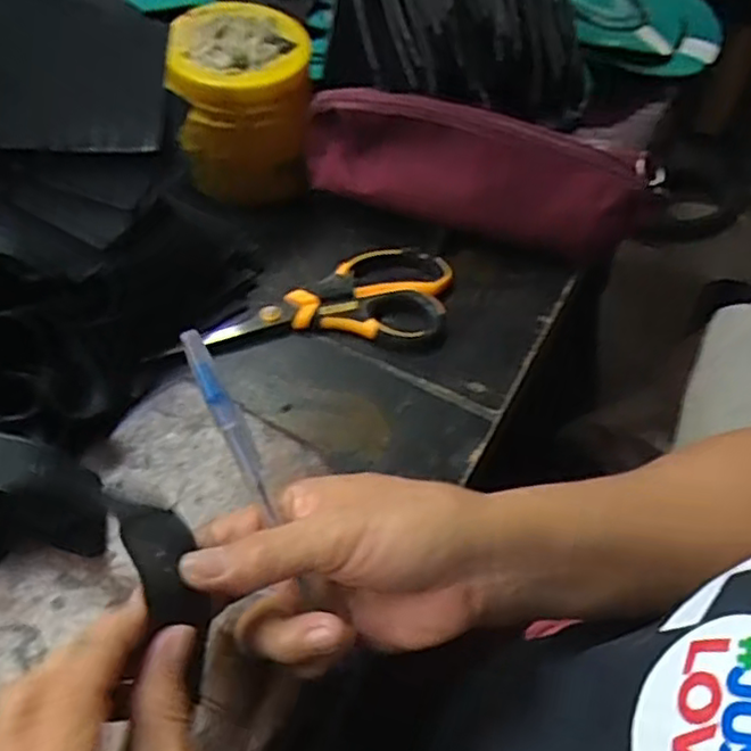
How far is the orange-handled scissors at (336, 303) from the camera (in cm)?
46.2
